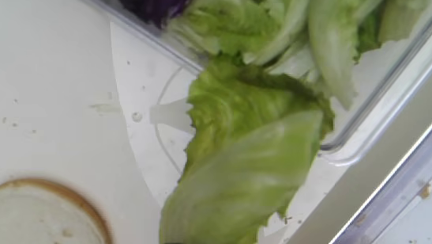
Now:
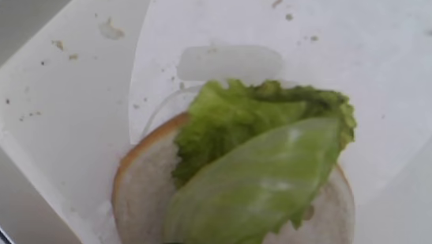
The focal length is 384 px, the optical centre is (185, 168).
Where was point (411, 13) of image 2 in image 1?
[75, 100]
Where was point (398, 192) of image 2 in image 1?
[125, 198]
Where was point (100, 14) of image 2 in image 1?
out of view
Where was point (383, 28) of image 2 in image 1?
[65, 112]
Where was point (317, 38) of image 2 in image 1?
[34, 130]
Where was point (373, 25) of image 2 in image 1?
[59, 113]
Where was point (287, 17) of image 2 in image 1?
[13, 124]
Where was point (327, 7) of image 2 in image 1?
[30, 112]
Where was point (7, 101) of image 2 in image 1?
out of view
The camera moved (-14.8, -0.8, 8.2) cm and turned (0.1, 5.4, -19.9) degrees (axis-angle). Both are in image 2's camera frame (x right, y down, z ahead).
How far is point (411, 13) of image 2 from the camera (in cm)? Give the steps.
Match in image 1: (75, 100)
Lens distortion: small
Corrected for the turn = (75, 100) rotated by (-0.1, -5.4, 19.9) degrees = (66, 58)
Disparity in x = 66 − 411 = -345 px
Pixels from centre = 66 − 185 = -119 px
Depth = (focal length × move right − pixels from centre × move ahead) ÷ disparity = (384 × (-14.8) − (-119) × 8.2) ÷ (-345) = (-5683.2 − (-975.8)) ÷ (-345) = -4707.4 ÷ (-345) = 13.6 cm
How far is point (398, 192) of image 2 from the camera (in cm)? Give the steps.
Match in image 1: (125, 198)
Lens distortion: small
Corrected for the turn = (125, 198) rotated by (-0.1, -5.4, 19.9) degrees = (81, 170)
Disparity in x = 81 − 398 = -317 px
Pixels from centre = 81 − 185 = -104 px
Depth = (focal length × move right − pixels from centre × move ahead) ÷ disparity = (384 × (-14.8) − (-104) × 8.2) ÷ (-317) = (-5683.2 − (-852.8)) ÷ (-317) = -4830.4 ÷ (-317) = 15.2 cm
